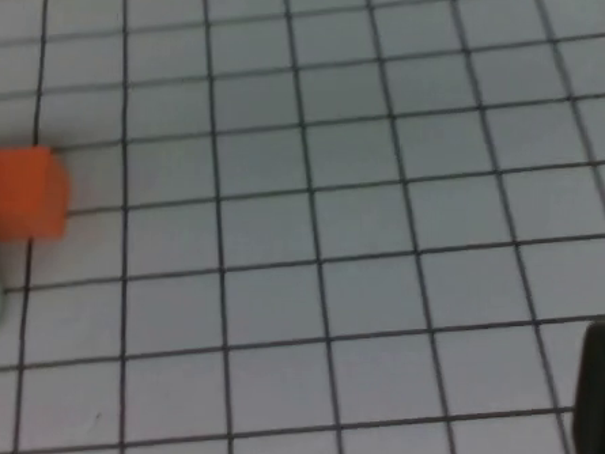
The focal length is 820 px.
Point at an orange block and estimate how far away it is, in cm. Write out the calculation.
Pixel: (19, 185)
Endpoints: (17, 148), (17, 238)
Apparent size = 238 − 148 = 90 px
True size ≈ 4.5 cm
Depth = focal length × true size ÷ apparent size = 820 × 4.5 ÷ 90 = 41.0 cm
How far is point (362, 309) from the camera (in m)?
0.396
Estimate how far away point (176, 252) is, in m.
0.417
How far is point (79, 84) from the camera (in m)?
0.476
